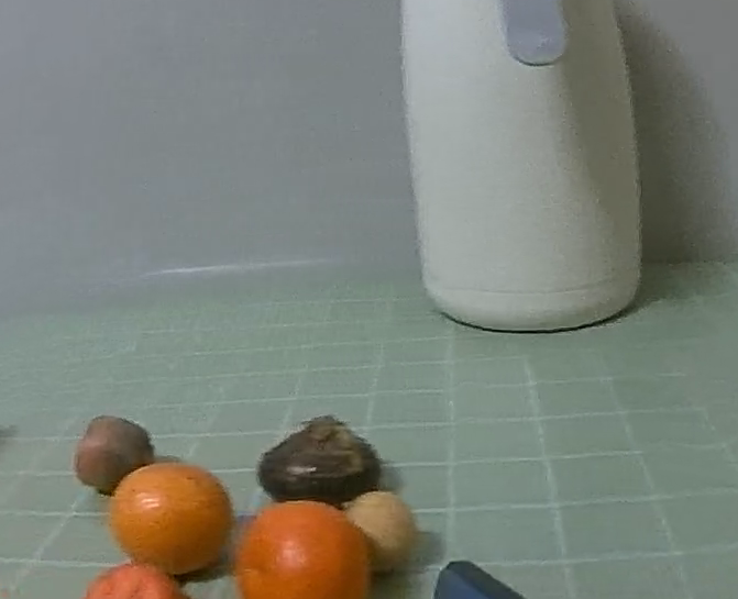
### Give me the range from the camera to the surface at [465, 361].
40.5 centimeters.

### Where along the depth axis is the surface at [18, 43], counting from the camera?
54.6 centimeters.

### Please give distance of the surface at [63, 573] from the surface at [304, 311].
27.8 centimeters.

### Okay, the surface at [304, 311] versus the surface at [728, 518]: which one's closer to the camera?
The surface at [728, 518].

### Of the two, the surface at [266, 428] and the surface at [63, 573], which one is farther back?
The surface at [266, 428].

